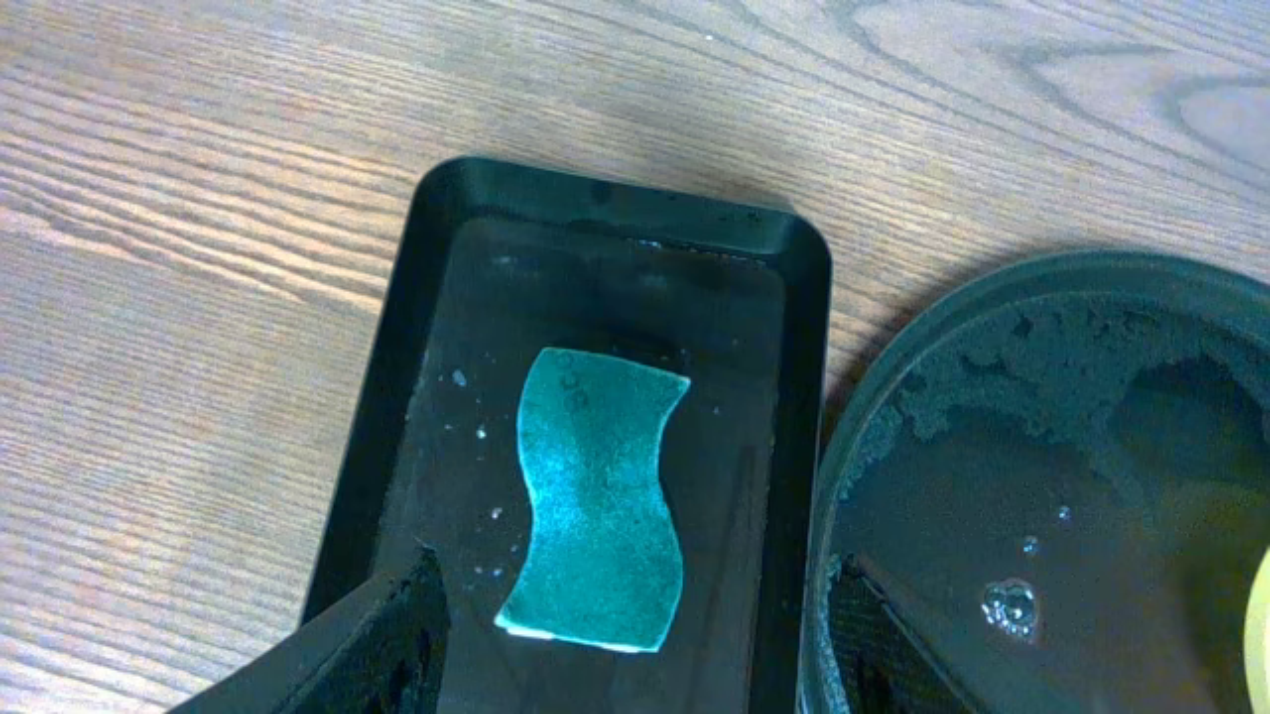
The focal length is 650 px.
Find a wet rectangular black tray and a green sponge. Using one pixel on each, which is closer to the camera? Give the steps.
Wet rectangular black tray: at (663, 278), depth ≈ 31.9 cm
Green sponge: at (598, 588), depth ≈ 25.0 cm
Compare the depths: 25.0 < 31.9
Closer to the camera: green sponge
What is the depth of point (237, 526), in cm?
27.5
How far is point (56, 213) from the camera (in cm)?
30.5
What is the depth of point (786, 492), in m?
0.288
